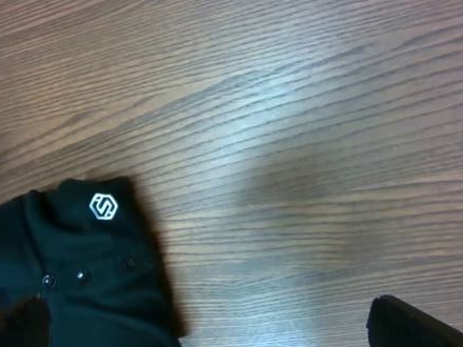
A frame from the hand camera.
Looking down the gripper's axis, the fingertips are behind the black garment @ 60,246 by 179 millimetres.
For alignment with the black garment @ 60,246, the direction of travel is left.
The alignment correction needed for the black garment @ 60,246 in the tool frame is 132 millimetres left and 101 millimetres down.
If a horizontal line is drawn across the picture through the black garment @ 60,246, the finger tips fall below it.
